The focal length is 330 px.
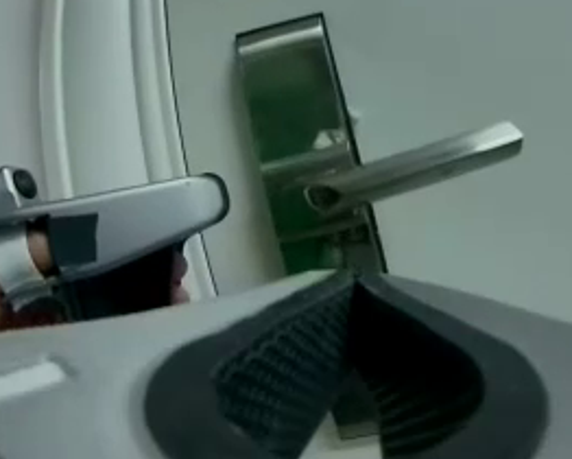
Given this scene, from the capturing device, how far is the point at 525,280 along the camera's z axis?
0.216 m

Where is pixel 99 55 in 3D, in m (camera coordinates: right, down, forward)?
(-0.164, -0.131, 0.242)

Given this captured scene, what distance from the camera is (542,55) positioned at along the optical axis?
17.1 cm

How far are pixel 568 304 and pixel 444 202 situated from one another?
0.139 meters

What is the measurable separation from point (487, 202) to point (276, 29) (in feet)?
0.657

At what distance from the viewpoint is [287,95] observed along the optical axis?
21.8 centimetres

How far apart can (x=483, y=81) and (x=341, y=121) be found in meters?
0.108

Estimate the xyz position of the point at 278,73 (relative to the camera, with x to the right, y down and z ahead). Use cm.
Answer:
(-0.9, -10.8, 21.7)

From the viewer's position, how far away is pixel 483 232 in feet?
0.702

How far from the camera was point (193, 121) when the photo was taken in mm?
244

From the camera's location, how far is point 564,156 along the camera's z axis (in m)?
0.186

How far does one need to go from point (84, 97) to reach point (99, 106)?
0.020m

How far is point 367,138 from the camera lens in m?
0.216

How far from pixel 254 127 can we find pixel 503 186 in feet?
0.603

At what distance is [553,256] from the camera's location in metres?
0.207

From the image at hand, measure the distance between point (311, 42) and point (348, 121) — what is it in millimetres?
64

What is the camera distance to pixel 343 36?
0.202m

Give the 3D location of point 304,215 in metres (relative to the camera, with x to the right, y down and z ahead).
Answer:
(0.013, -0.009, 0.234)
